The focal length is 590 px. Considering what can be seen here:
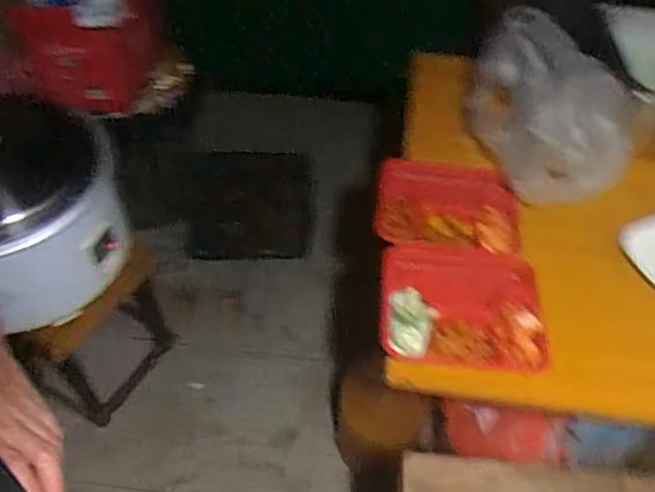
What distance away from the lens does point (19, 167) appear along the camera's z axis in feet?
3.671

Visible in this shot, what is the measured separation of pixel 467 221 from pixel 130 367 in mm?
990

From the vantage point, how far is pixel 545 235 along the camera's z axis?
3.060ft

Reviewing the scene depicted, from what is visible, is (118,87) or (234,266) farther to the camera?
(234,266)

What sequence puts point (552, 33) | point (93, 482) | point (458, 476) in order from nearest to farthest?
point (458, 476) < point (552, 33) < point (93, 482)

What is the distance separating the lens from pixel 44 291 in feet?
3.197

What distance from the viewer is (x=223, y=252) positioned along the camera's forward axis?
1.723 metres

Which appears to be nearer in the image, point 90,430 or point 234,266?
point 90,430

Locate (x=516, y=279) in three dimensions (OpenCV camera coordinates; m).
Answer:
(0.273, 0.048, 0.858)

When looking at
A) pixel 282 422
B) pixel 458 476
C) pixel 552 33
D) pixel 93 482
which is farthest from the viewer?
pixel 282 422

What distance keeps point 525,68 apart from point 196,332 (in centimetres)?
104.2

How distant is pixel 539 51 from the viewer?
0.921 m

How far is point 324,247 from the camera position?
167.4cm

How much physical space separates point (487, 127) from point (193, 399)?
0.965m

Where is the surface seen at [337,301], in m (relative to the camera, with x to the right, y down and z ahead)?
(0.026, 0.152, 1.624)

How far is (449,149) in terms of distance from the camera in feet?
3.576

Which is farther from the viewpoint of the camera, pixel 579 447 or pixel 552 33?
pixel 579 447

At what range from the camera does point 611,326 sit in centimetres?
90.6

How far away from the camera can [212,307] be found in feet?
5.318

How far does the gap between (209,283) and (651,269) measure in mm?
1109

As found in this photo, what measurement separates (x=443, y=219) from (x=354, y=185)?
675 millimetres

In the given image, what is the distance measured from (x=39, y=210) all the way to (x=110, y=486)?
2.328ft

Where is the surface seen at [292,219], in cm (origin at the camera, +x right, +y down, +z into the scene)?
(-9.9, -7.6, 168.8)
